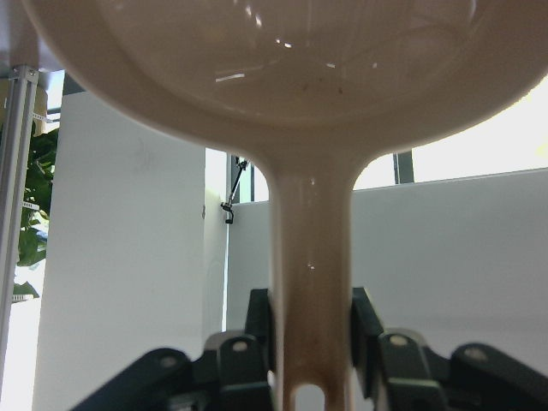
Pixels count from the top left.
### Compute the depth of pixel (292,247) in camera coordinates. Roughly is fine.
roughly 14 centimeters

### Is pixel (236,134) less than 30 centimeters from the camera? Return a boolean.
true

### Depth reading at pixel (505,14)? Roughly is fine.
roughly 18 centimeters

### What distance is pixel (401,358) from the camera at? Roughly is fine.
roughly 10 centimeters

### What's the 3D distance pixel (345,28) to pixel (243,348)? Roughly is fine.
roughly 15 centimeters

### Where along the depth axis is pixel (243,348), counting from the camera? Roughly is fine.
roughly 11 centimeters

